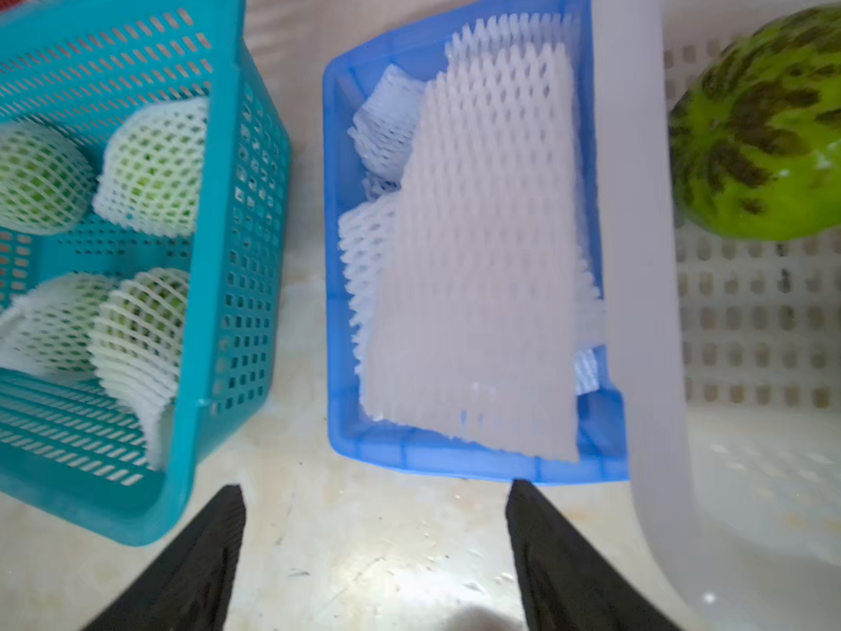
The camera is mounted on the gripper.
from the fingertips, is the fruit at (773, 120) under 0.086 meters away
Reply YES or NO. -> NO
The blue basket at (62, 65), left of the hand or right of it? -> Left
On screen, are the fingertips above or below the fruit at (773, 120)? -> Below
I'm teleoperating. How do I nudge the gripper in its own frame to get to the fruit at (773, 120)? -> Right 0.133 meters, up 0.087 meters, forward 0.069 meters
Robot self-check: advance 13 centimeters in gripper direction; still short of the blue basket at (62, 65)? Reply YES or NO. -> YES
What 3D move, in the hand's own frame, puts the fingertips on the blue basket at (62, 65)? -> Left 0.215 meters, up 0.117 meters, forward 0.225 meters
